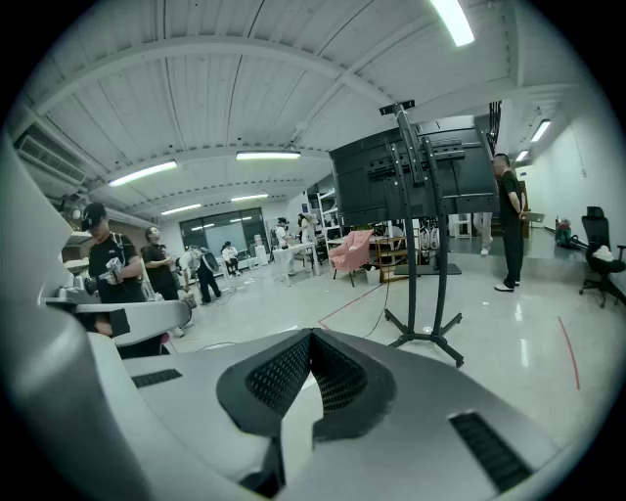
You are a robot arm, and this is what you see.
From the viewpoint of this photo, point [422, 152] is 69.0 centimeters away.
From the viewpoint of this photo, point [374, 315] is 152.4 centimeters away.
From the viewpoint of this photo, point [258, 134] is 205.8 centimeters away.
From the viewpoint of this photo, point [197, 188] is 325.6 centimeters away.
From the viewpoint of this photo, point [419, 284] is 193.3 centimeters away.
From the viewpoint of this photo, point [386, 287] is 210.5 centimeters away.
